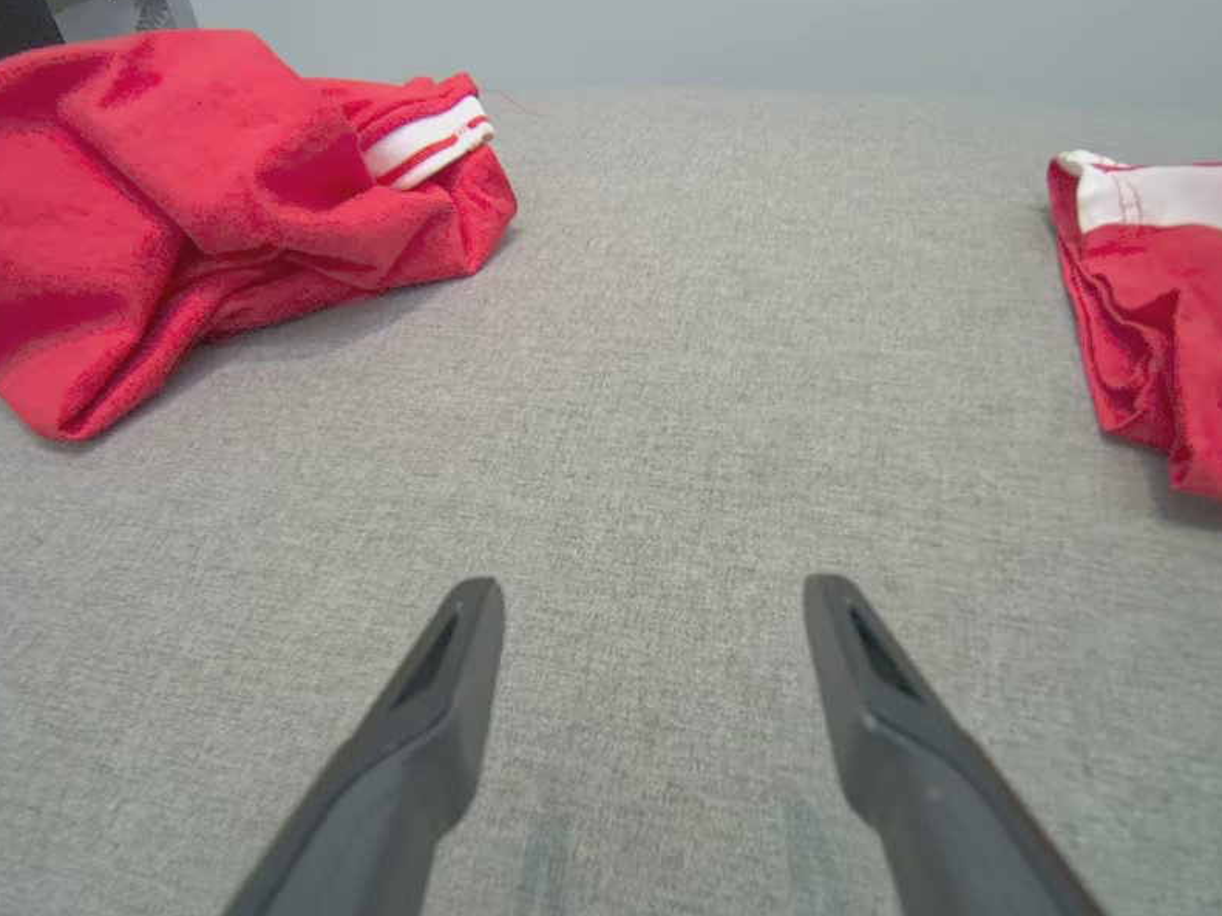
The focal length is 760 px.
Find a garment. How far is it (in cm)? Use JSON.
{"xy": [175, 195], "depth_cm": 19.8}
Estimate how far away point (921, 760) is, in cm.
7.3
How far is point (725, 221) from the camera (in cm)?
26.8
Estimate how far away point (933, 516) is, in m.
0.175
